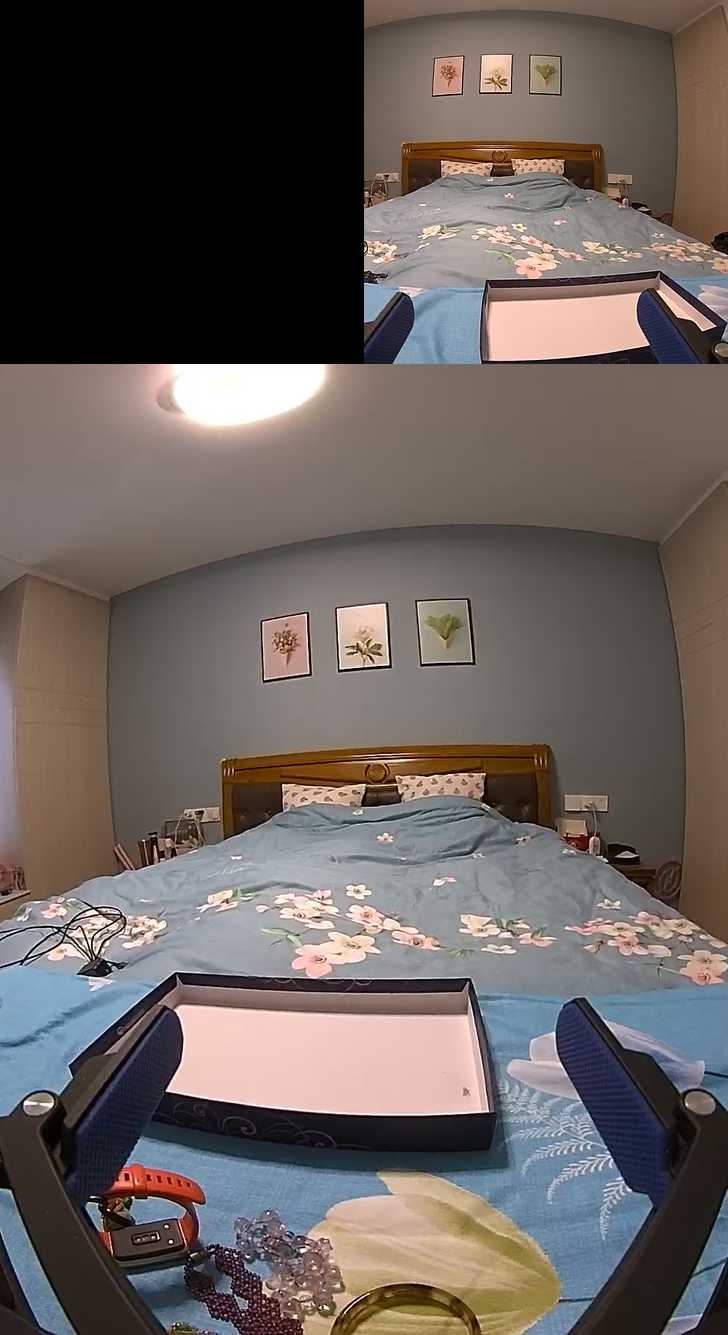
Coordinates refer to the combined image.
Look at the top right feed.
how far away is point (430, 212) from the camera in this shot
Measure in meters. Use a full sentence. Point (430, 212) appears at a camera distance of 1.19 metres.
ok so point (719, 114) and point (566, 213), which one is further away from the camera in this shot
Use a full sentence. From the camera's viewpoint, the farther of point (719, 114) and point (566, 213) is point (719, 114).
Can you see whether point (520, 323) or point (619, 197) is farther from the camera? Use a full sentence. Between point (520, 323) and point (619, 197), the greater distance from the camera belongs to point (619, 197).
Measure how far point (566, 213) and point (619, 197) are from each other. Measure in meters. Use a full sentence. The Euclidean distance from point (566, 213) to point (619, 197) measures 1.28 metres.
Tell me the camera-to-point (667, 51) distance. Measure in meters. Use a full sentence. In camera coordinates, point (667, 51) has a depth of 2.56 metres.
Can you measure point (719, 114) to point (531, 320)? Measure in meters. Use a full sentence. The Euclidean distance from point (719, 114) to point (531, 320) measures 2.34 metres.
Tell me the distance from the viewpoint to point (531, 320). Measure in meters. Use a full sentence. Point (531, 320) sits 0.34 metres from the camera.
